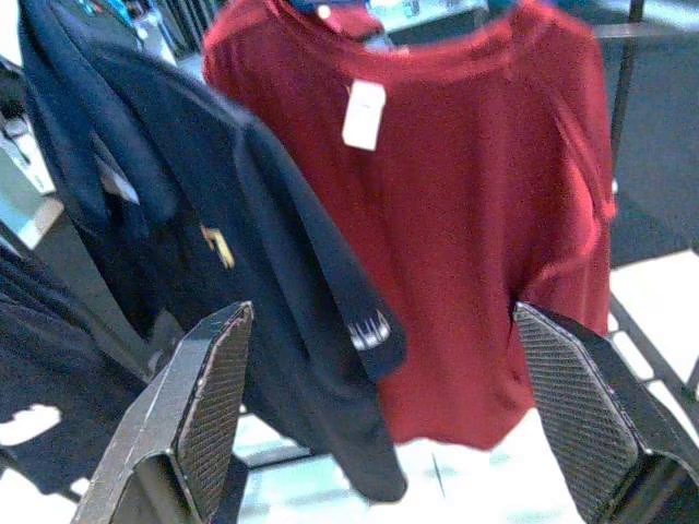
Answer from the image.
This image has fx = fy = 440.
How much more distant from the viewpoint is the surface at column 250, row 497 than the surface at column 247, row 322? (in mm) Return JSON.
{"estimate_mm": 777}
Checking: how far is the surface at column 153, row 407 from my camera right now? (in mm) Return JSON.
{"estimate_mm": 75}
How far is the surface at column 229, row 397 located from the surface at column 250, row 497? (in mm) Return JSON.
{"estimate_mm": 932}
